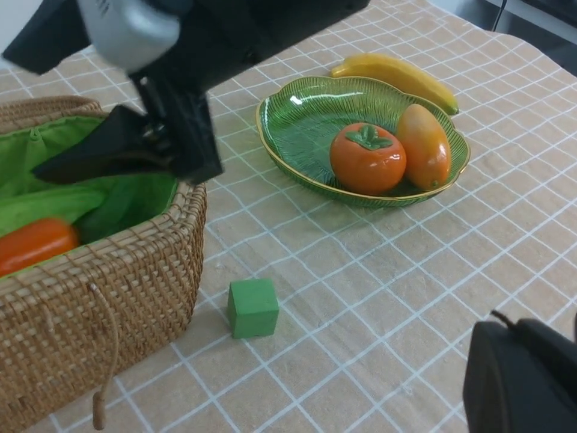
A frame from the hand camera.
Operator: Report the point-to-point distance between the point at (113, 263) and the point at (175, 289).
a. 1.6 cm
b. 13.4 cm
c. 6.6 cm
d. 3.3 cm
Robot: c.
Operator: In this picture, how far from the camera is the point at (54, 120)?
a. 43.1 cm
b. 83.4 cm
Robot: a.
Operator: Measure the straight-line distance from the point at (299, 299) to the point at (387, 148).
a. 20.0 cm
b. 12.2 cm
Robot: a.
Operator: Is the camera more than 70 cm away from the point at (113, 263)?
a. Yes
b. No
Robot: b.
